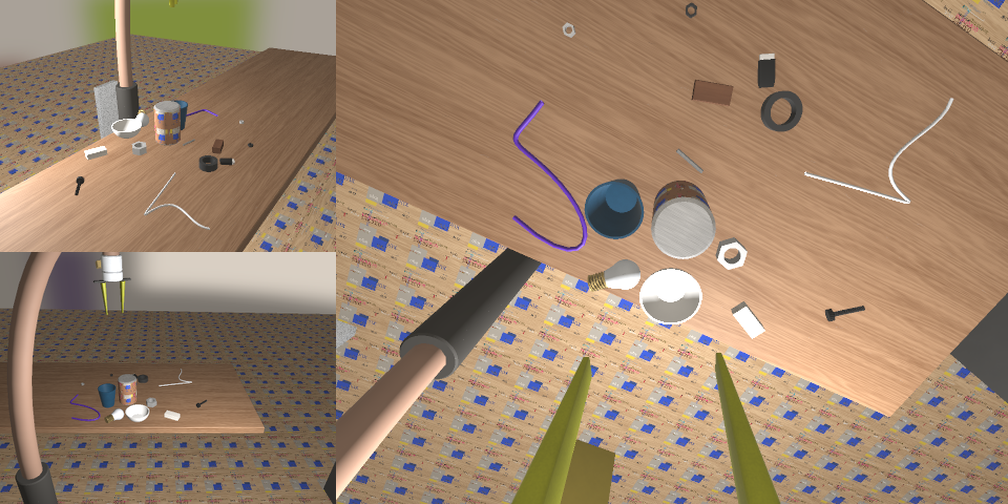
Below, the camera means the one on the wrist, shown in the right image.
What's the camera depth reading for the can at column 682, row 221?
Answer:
41.3 cm
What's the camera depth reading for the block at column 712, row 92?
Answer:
44.9 cm
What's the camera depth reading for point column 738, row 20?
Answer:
43.8 cm
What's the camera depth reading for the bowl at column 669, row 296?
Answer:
56.7 cm
